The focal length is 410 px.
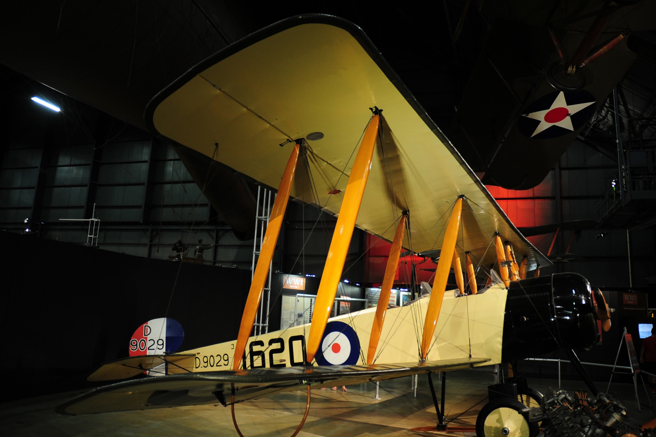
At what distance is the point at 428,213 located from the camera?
18.3 feet

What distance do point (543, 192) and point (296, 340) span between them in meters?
14.3

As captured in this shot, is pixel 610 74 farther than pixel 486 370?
No

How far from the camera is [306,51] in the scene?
2.67m

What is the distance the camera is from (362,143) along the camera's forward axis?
3238 millimetres

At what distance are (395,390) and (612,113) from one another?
36.5 ft

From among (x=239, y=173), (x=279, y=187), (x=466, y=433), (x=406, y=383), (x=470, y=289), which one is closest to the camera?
(x=279, y=187)

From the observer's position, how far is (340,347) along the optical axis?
5918 millimetres

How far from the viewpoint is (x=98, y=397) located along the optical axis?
6.43 feet

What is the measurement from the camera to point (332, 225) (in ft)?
58.4

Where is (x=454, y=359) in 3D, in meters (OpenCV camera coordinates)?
(1.59, 1.76, 5.16)

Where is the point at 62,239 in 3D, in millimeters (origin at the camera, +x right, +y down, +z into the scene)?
(-13102, 1035, 20281)

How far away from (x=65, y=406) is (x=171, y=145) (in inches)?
99.7

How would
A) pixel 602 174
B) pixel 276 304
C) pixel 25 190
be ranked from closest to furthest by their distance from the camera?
pixel 276 304
pixel 602 174
pixel 25 190

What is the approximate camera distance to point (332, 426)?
18.4 feet

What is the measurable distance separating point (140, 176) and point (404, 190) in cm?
1829

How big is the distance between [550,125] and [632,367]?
4329mm

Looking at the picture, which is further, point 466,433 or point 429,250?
point 429,250

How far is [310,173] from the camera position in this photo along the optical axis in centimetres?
426

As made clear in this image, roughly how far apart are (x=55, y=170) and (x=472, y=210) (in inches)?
885

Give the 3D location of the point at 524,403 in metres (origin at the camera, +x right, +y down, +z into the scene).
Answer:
(2.62, 2.47, 5.50)

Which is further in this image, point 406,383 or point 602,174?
point 602,174

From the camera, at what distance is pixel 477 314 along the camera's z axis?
5215 mm
